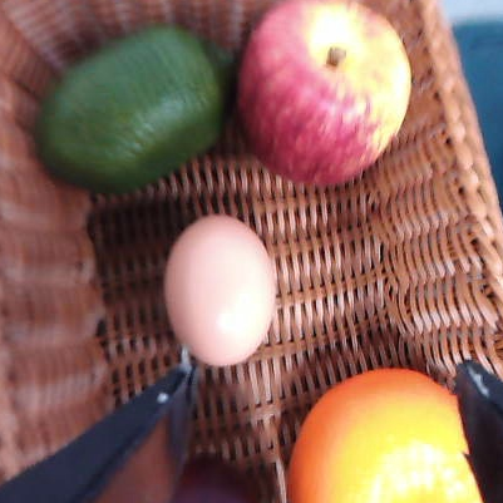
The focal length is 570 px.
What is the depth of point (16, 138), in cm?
21.2
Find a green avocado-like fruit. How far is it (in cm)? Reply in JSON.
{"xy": [134, 107], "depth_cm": 20.7}
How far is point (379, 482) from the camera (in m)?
0.195
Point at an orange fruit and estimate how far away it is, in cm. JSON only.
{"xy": [385, 459], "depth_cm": 19.8}
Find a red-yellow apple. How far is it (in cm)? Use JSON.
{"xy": [325, 89], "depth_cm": 20.9}
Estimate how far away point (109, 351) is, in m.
0.237
